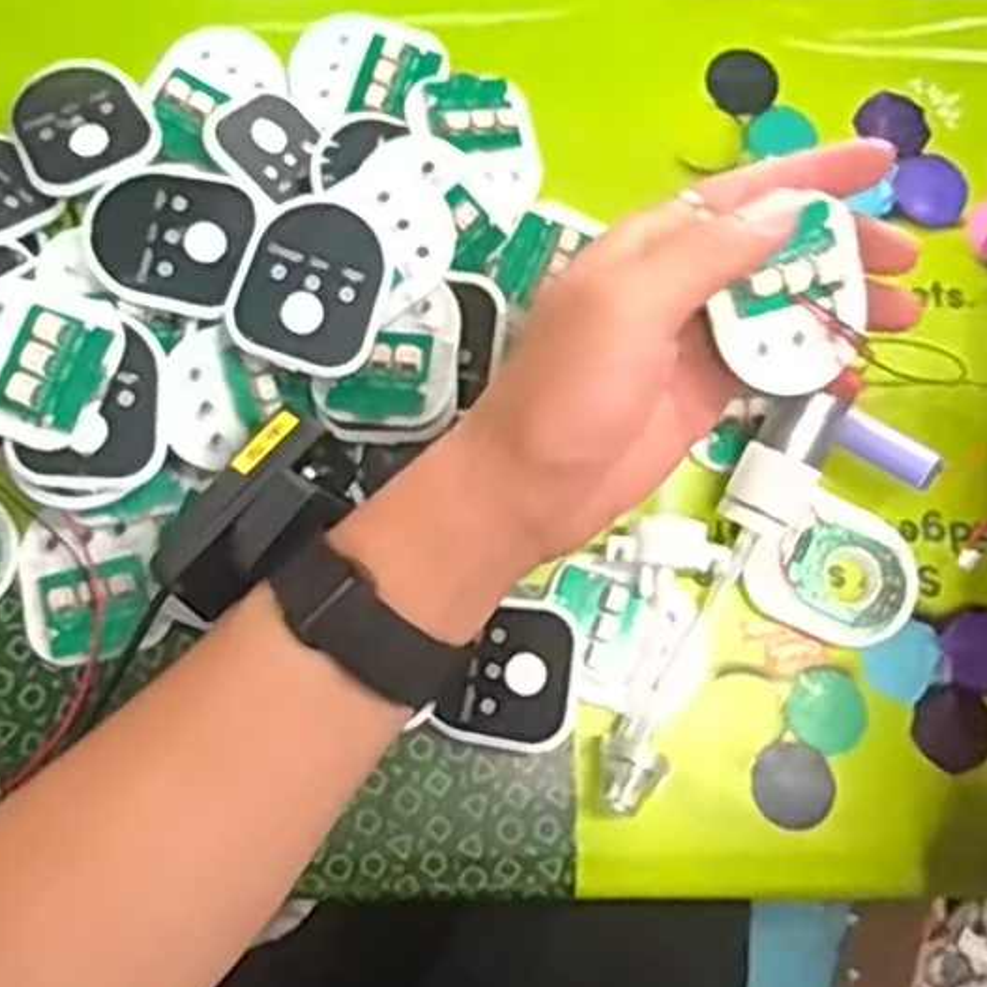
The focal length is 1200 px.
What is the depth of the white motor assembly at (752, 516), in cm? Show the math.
Endpoints: (821, 391), (609, 814)
True size ≈ 15.9 cm
Apparent size = sqrt((821 - 609)^2 + (814 - 391)^2) = 473 px
Depth = focal length * true size / apparent size = 1200 * 15.9 / 473 = 40.3 cm
